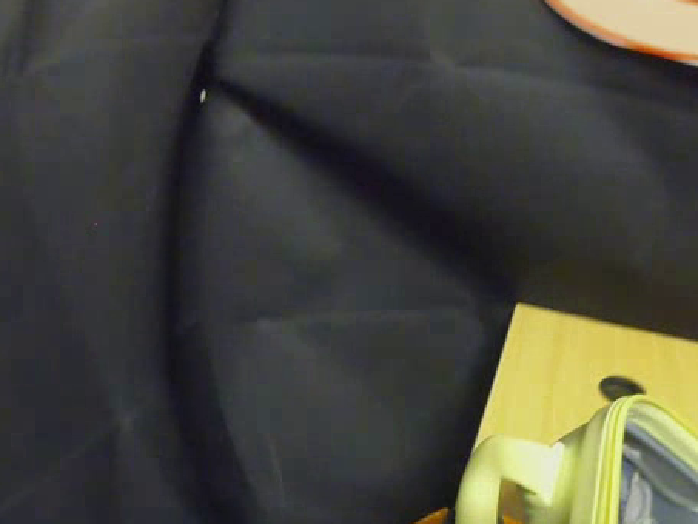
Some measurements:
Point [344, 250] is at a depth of 63.7 centimetres.
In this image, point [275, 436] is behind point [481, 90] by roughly 26.8 centimetres.
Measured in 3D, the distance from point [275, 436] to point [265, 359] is 16.7 centimetres.
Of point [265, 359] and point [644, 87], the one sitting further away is point [265, 359].
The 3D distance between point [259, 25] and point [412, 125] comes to 23.0 centimetres.
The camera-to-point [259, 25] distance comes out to 51.1 centimetres.
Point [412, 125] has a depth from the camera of 52.4 centimetres.
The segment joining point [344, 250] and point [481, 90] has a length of 28.3 centimetres.
